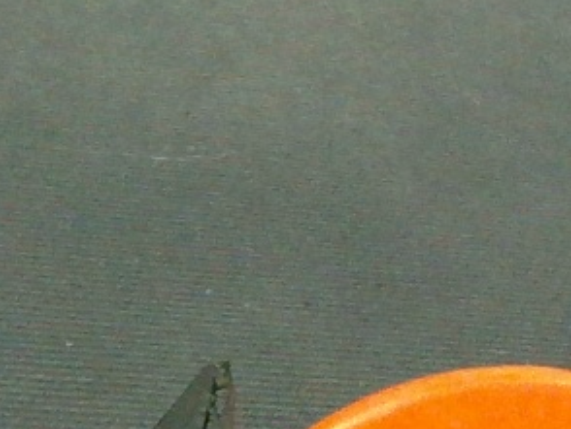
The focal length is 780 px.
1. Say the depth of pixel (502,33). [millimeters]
389
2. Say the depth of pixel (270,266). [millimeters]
278
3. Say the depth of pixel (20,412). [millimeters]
237
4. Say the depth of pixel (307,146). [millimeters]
318
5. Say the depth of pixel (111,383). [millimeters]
245
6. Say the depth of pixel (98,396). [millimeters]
242
